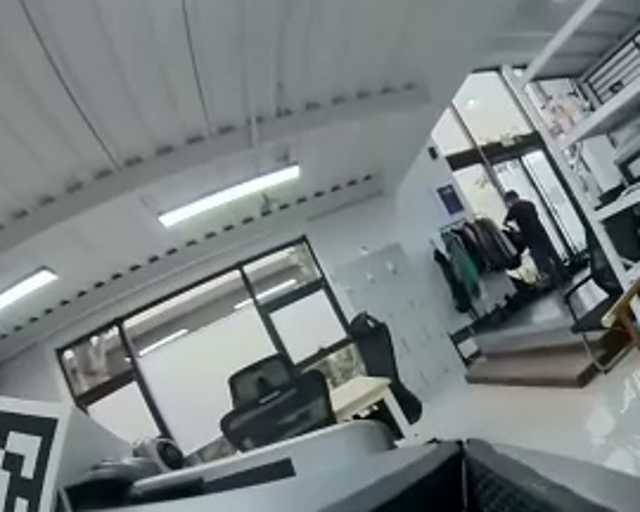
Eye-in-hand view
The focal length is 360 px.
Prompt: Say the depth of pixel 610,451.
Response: About 1.14 metres from the camera.

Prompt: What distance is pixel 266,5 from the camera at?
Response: Looks like 1.94 metres.

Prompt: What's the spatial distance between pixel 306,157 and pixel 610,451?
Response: They're about 3.64 metres apart.

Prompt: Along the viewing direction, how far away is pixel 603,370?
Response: 1.77 metres.

